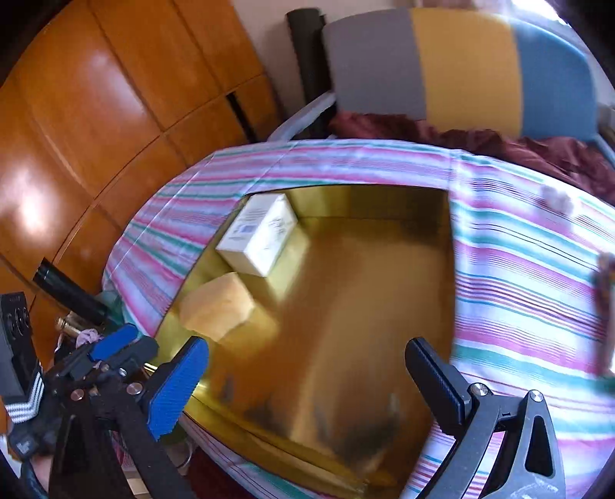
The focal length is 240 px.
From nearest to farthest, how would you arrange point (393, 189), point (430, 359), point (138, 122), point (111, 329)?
1. point (430, 359)
2. point (393, 189)
3. point (111, 329)
4. point (138, 122)

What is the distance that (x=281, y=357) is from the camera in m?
0.22

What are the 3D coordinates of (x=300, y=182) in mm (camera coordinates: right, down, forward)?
(-10, -147, 386)

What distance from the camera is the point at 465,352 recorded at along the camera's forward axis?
0.16 metres

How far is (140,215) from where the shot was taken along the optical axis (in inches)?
25.20

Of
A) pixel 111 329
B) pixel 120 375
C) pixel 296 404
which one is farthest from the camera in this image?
pixel 111 329

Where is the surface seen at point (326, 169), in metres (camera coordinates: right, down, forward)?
(0.036, -0.171, 0.382)

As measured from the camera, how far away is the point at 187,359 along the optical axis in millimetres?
87

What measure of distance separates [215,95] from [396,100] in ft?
2.63

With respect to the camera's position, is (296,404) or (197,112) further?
(197,112)

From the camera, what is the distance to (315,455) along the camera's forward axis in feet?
0.50

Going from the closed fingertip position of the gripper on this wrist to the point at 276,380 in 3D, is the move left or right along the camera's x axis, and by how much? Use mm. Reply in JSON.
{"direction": "left", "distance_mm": 29}

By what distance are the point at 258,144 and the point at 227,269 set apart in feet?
1.44

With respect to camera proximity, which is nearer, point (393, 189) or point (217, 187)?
point (393, 189)

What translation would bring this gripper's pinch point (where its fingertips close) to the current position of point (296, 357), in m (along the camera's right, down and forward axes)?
(-0.010, 0.048, 0.085)

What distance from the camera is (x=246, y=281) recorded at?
0.29 metres

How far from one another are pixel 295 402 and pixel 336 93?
40.91 inches

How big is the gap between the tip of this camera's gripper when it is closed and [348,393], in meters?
0.09

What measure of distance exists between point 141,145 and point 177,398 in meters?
0.95

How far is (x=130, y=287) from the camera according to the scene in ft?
1.31

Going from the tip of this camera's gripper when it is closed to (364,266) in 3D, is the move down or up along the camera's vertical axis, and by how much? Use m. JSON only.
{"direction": "up", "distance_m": 0.039}

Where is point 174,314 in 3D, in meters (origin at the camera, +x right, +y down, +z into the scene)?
(-0.150, 0.053, 0.238)

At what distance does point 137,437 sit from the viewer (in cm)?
4.2

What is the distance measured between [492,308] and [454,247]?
0.08m

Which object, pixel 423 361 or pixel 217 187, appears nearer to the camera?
pixel 423 361

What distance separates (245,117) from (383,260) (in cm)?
113.8

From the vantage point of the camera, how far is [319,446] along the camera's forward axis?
0.16m
